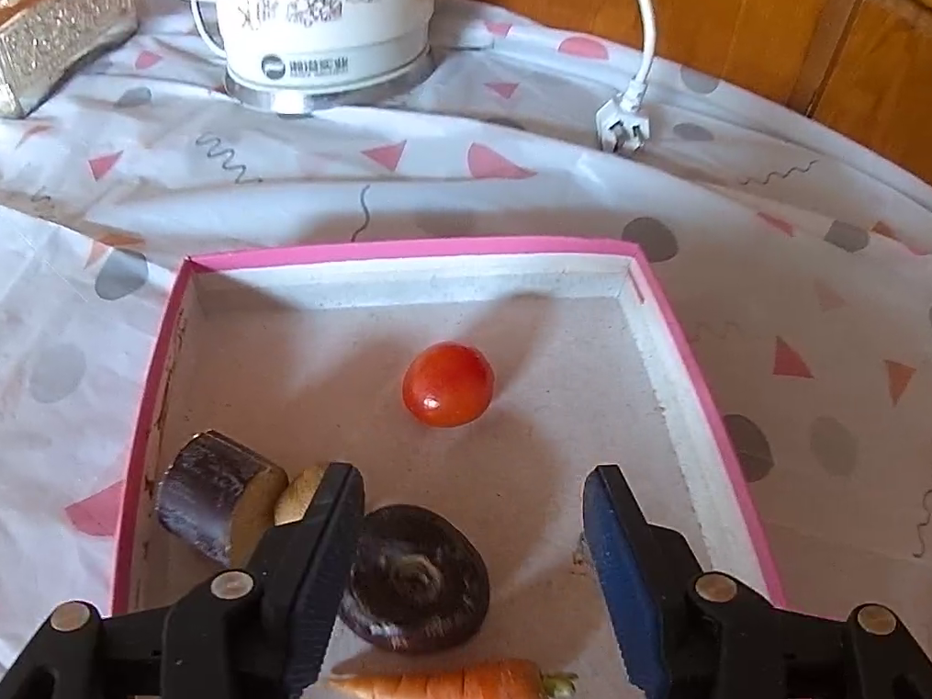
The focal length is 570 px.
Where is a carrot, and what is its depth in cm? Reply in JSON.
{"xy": [503, 693], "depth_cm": 12.1}
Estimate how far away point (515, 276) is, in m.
0.227
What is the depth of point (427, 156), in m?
0.287
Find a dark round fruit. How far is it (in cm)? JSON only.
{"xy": [417, 594], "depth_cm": 13.4}
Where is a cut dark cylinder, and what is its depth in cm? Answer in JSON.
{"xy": [218, 494], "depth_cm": 13.5}
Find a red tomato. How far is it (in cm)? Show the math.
Pixel: (447, 383)
Edge pixels: (402, 384), (493, 384)
Size in pixels = 493 - 402 = 91 px
Real size ~ 3.0 cm
Depth = focal length * real size / size in pixels = 570 * 3.0 / 91 = 18.8 cm
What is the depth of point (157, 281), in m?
0.226
